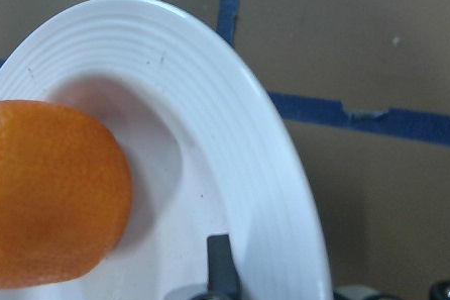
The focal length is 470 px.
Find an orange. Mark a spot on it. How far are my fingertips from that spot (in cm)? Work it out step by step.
Where the fingertips would meet: at (239, 265), depth ≈ 16.0 cm
Orange: at (26, 199), depth ≈ 15.9 cm
Ahead = object depth − fingertip depth = 15.9 − 16.0 = -0.1 cm
Right of the fingertips ≈ -7.2 cm
Down from the fingertips ≈ -2.3 cm
Distance = √(ahead² + right² + down²) = √((-0.1)² + (-7.2)² + (-2.3)²) = 7.6 cm
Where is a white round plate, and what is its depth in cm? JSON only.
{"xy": [201, 133], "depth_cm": 13.9}
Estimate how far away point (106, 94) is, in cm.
18.2
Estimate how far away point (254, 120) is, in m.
0.126
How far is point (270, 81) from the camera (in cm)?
19.2
